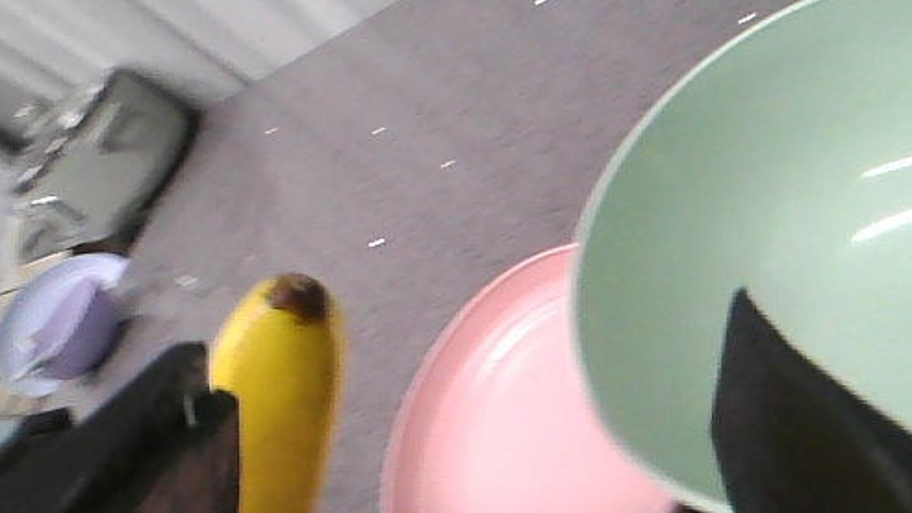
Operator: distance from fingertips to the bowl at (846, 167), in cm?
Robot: 29.2cm
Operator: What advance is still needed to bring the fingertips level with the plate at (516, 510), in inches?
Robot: 9.7in
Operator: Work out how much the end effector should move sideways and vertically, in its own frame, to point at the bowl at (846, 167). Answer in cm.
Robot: right by 15.2cm, down by 6.3cm
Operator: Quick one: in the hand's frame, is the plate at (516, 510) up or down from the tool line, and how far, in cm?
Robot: down by 23.8cm
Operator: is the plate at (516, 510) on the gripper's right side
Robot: yep
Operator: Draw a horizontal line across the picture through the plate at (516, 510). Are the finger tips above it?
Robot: yep
